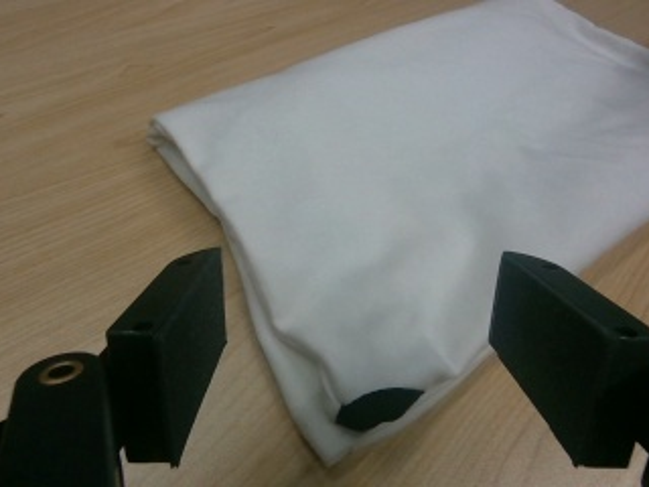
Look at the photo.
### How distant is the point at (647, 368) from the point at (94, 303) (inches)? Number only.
6.4

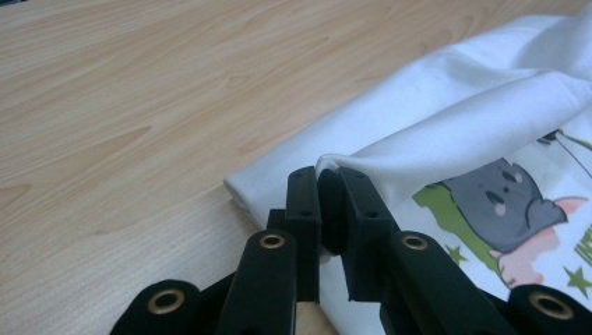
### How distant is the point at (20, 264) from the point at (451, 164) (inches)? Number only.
8.5

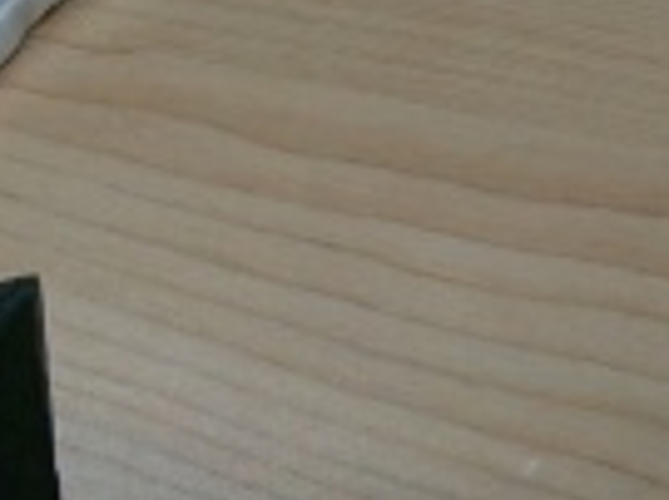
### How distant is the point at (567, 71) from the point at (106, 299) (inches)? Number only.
3.7

